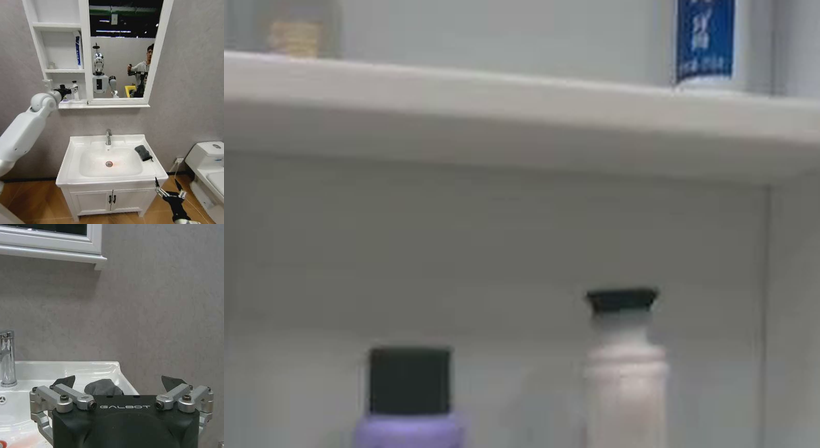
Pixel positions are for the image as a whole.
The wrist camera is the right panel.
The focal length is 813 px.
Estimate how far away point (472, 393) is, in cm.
38.0
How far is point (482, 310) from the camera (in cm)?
37.8
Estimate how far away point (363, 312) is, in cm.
36.7
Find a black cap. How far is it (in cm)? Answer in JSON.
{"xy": [410, 380], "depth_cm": 31.0}
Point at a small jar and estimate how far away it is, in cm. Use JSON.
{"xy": [291, 14], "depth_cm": 31.3}
